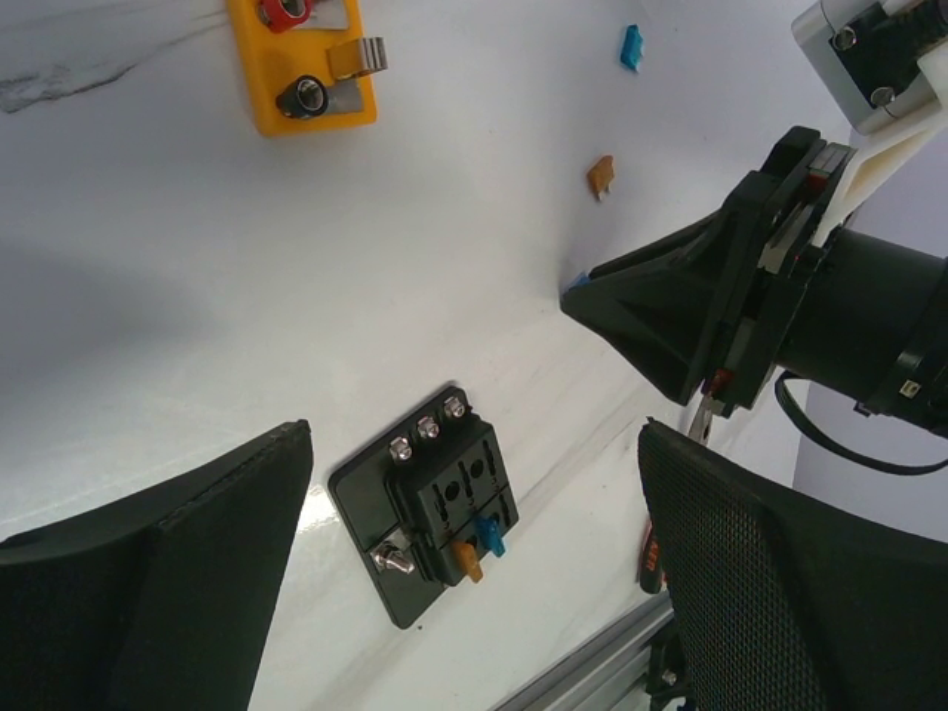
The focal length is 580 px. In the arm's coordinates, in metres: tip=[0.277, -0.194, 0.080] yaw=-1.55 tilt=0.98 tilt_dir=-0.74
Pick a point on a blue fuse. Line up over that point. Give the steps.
Blue fuse: pixel (633, 48)
Going straight down, the gripper lands at: (307, 377)
Gap right in the picture ≈ 0.191 m
Gap up in the picture ≈ 0.138 m
Picture right, in the arm's axes = (cos(yaw), sin(yaw)) = (cos(-1.55), sin(-1.55)) = (0.021, -1.000)
Picture up, in the arm's axes = (-sin(yaw), cos(yaw)) = (1.000, 0.021)
Move = gap right · picture right + gap up · picture up = 0.191 · (0.021, -1.000) + 0.138 · (1.000, 0.021) = (0.142, -0.188) m
New position = tip + move = (0.277, -0.194) + (0.142, -0.188) = (0.419, -0.382) m
Length of the move = √(0.142² + (-0.188)²) = 0.236 m
Lined up before the move (within 0.02 m)? 0.236 ≥ 0.02, so no
